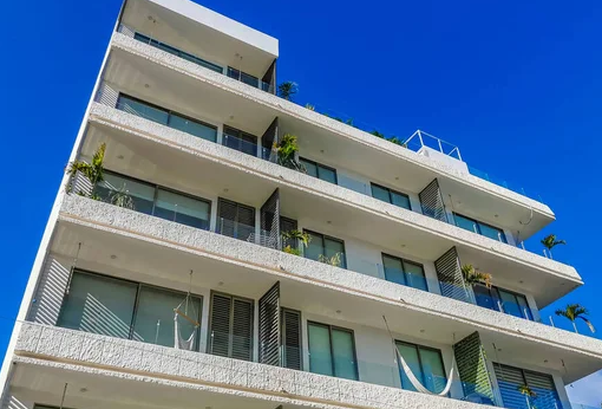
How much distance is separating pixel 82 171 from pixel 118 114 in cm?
233

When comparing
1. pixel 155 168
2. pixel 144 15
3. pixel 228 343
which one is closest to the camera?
pixel 228 343

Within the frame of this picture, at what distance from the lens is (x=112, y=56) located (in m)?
16.7

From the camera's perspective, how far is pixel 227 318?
14.4 meters

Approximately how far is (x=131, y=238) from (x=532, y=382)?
1413 centimetres

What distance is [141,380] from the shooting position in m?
11.3

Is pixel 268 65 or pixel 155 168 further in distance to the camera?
pixel 268 65

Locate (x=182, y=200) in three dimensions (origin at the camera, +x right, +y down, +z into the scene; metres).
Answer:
(-3.39, -0.12, 16.08)

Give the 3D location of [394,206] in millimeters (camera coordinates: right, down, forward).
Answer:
(3151, 58, 18858)

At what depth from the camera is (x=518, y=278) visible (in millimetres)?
21348

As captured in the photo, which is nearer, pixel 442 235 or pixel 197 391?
pixel 197 391

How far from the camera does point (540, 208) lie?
23208 millimetres

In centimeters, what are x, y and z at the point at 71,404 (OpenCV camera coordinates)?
(-466, 406, 1151)

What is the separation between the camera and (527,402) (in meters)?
17.6

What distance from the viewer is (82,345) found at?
11208mm

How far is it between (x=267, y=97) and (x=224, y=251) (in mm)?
6600

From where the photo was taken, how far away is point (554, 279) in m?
21.5

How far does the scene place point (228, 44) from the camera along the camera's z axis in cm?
2010

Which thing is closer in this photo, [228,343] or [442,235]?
[228,343]

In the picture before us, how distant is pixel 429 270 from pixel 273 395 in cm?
907

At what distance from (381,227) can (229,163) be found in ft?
18.4

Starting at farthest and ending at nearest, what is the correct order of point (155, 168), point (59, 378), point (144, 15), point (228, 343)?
point (144, 15) > point (155, 168) > point (228, 343) > point (59, 378)

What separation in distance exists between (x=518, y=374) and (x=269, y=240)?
9853 millimetres
